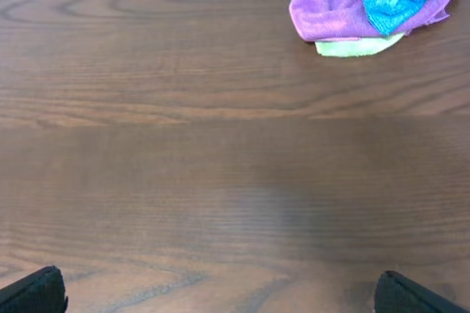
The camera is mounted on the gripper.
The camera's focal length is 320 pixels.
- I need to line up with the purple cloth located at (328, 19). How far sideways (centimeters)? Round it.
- 13 cm to the right to line up with the purple cloth located at (328, 19).
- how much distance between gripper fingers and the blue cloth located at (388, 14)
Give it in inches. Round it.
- 16 in away.
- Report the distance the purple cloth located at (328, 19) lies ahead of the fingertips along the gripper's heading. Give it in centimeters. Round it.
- 36 cm along the approach axis.
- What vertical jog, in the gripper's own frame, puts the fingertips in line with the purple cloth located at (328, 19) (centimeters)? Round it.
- For the arm to point straight at the purple cloth located at (328, 19), its up/down shift in the tool frame is 8 cm up.
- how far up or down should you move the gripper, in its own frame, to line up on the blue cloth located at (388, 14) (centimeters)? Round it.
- For the arm to point straight at the blue cloth located at (388, 14), its up/down shift in the gripper's own frame is 9 cm up.
